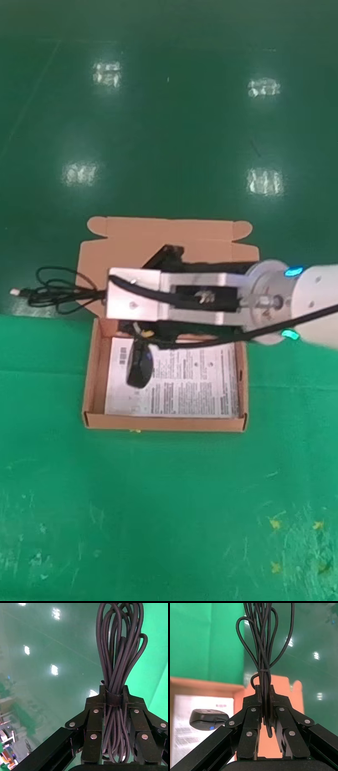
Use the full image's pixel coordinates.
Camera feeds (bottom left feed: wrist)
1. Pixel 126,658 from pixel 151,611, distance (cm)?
24.5
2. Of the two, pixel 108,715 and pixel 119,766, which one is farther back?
pixel 108,715
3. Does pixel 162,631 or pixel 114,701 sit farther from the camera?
pixel 162,631
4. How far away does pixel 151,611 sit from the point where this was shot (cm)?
31.8
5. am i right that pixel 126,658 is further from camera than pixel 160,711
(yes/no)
No
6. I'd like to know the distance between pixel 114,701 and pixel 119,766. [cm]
8.5
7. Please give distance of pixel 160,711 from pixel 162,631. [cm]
18.8
